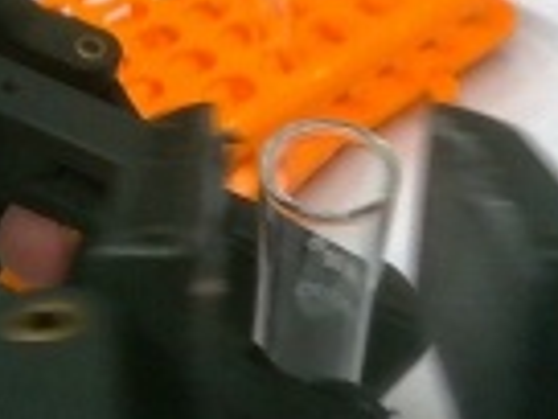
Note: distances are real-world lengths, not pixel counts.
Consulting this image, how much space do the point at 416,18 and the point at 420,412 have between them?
0.442 ft

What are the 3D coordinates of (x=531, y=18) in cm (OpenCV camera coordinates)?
(10.7, -8.1, 37.9)

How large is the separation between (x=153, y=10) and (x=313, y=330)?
0.26 metres

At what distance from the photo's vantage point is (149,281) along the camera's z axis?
0.08 m

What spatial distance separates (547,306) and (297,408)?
1.20 inches

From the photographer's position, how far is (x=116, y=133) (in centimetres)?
11.8

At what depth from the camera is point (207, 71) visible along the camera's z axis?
30.1 cm

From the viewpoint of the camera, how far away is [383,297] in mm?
105

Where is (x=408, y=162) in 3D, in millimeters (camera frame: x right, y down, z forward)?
(47, -18, 329)

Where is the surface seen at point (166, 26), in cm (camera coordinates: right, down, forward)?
(-4.2, -6.8, 32.4)

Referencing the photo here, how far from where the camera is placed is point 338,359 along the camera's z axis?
9.8 centimetres

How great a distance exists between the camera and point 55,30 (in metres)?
0.13

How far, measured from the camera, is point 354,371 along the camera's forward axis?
101 mm

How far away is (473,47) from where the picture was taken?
1.124 feet

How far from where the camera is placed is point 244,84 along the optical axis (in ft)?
0.98
